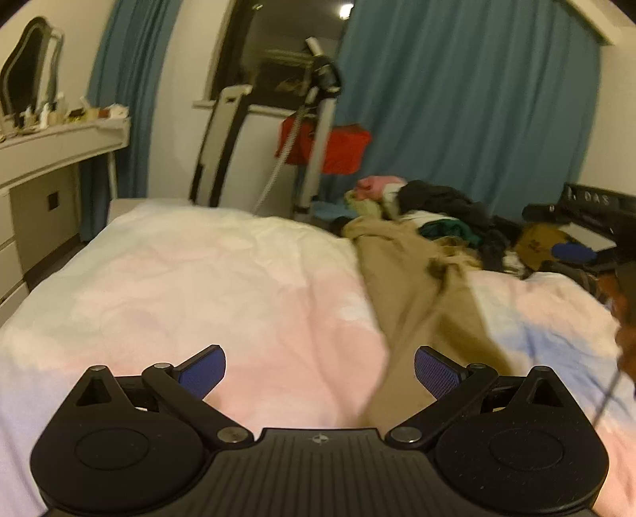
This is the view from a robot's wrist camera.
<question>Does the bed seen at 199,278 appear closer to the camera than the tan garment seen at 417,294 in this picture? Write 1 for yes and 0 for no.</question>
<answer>1</answer>
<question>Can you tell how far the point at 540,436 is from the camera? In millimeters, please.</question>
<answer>48 mm</answer>
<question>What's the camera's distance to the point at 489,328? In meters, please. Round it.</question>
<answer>0.43 m</answer>
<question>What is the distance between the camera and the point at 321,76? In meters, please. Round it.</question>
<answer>0.72 m</answer>
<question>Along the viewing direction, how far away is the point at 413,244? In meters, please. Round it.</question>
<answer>0.49 m</answer>
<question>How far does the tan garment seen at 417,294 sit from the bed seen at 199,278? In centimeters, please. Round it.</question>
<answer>29 cm</answer>
